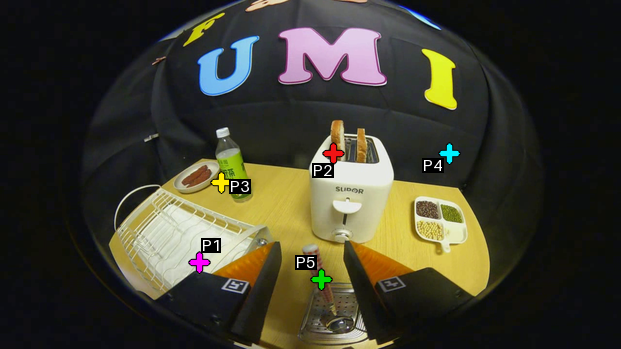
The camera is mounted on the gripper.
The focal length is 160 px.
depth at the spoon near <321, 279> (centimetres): 11.8
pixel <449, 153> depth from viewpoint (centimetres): 44.7
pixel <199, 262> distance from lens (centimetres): 20.6
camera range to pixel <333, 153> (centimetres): 24.4
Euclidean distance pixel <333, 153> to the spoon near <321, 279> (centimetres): 19.9
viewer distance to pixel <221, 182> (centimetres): 45.7
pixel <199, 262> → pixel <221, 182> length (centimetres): 31.8
